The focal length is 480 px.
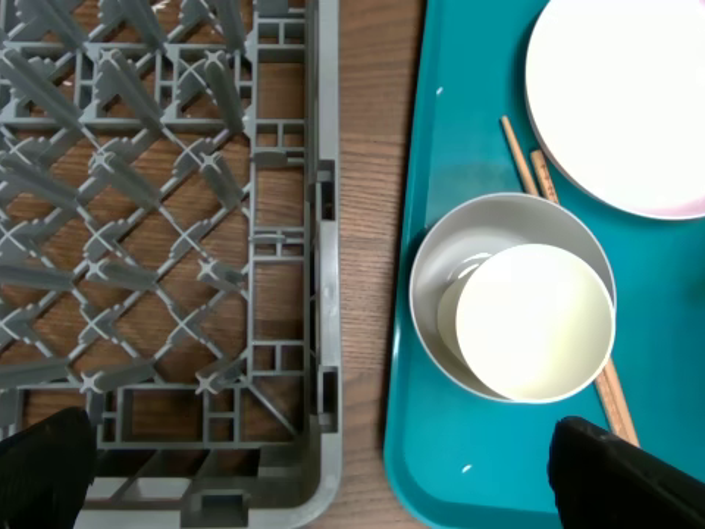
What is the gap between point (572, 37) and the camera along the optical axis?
34.1 centimetres

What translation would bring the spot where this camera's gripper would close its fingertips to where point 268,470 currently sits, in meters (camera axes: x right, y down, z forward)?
(-0.039, 0.076, 0.157)

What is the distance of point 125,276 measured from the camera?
0.793 feet

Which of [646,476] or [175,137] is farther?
[175,137]

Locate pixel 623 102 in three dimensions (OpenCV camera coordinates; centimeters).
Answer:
(18.9, -11.3, 34.2)

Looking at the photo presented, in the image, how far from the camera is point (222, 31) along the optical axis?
11.46 inches

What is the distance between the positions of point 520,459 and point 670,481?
26.9 cm

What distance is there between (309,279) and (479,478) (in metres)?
0.168

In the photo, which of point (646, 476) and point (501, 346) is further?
point (501, 346)

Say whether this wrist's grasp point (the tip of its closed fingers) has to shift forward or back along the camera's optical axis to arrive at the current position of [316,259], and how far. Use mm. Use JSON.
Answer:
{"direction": "forward", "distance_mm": 128}

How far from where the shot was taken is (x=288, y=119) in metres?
0.320

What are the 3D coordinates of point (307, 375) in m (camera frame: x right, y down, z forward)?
(-0.028, 0.068, 0.294)

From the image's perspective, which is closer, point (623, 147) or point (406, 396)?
point (406, 396)

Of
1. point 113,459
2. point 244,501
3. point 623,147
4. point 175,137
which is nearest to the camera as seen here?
point 244,501

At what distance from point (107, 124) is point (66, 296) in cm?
11.3

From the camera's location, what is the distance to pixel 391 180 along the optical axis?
0.328 metres

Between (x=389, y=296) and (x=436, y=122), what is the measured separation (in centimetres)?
12.4

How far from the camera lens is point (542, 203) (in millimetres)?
281

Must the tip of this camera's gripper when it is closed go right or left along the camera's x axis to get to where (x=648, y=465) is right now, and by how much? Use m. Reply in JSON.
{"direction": "right", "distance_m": 0.051}

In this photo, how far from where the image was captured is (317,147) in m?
0.225

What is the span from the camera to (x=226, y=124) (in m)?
0.294

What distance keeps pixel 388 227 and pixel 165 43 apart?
18.9 centimetres

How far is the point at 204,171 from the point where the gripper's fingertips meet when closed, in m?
0.167

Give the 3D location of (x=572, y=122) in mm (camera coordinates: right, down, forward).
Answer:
(150, -97, 335)

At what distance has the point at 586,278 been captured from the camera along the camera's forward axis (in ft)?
0.770

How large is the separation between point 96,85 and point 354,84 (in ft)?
0.551

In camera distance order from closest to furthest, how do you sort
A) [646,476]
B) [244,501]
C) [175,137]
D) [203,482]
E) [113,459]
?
[646,476] → [244,501] → [203,482] → [113,459] → [175,137]
